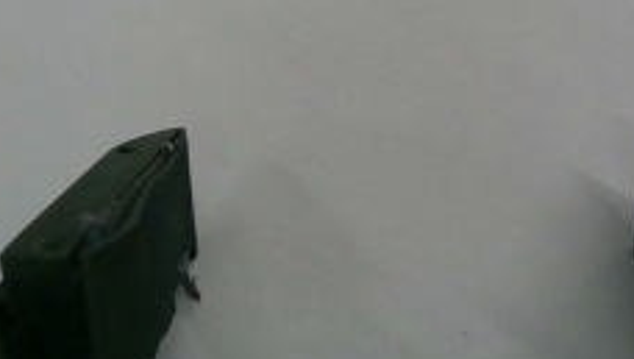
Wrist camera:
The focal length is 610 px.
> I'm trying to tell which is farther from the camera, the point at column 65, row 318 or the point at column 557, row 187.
point at column 557, row 187
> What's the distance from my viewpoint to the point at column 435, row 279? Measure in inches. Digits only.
4.0
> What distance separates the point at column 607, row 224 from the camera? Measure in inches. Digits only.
4.1
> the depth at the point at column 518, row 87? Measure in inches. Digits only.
4.6
